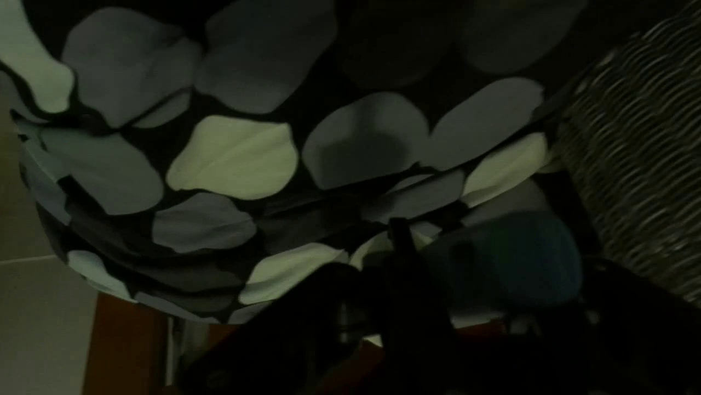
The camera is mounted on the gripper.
Distance, the surface at (127, 310) to the surface at (353, 180)? about 0.382 m
How far away from the viewer does the surface at (214, 276) sit? about 0.401 m
depth of the surface at (103, 192) about 0.305 m
Which is closer: the surface at (353, 180), the surface at (428, 88)? the surface at (428, 88)
Distance, the surface at (31, 278) to the surface at (428, 88)? about 1.425 m
